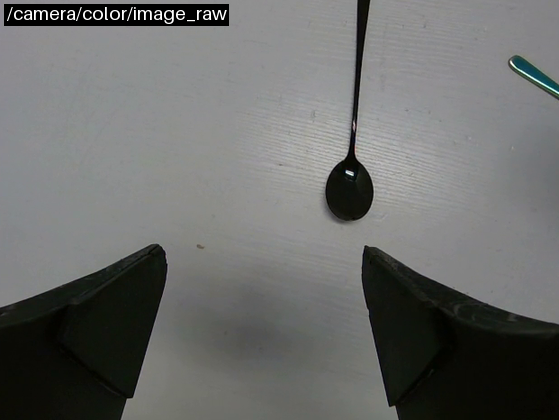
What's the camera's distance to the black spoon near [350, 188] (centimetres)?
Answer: Relative to the camera, the black spoon near [350, 188] sits at a depth of 29.0 centimetres.
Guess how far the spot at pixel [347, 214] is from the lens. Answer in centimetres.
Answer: From the lens, the spot at pixel [347, 214] is about 28.6 centimetres away.
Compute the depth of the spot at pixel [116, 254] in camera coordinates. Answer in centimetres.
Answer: The spot at pixel [116, 254] appears at a camera distance of 32.3 centimetres.
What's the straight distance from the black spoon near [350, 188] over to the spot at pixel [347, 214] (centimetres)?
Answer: The distance from the black spoon near [350, 188] to the spot at pixel [347, 214] is 2.1 centimetres.
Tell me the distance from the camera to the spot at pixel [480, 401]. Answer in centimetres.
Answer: Seen from the camera, the spot at pixel [480, 401] lies at a depth of 6.5 centimetres.
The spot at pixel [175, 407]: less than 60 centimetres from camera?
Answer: Yes
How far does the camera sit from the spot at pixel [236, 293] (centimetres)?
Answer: The distance from the camera to the spot at pixel [236, 293] comes out to 31.2 centimetres.
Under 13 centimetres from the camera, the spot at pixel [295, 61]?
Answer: No
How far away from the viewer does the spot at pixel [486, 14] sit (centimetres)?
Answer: From the viewpoint of this photo, the spot at pixel [486, 14] is 29.8 centimetres away.
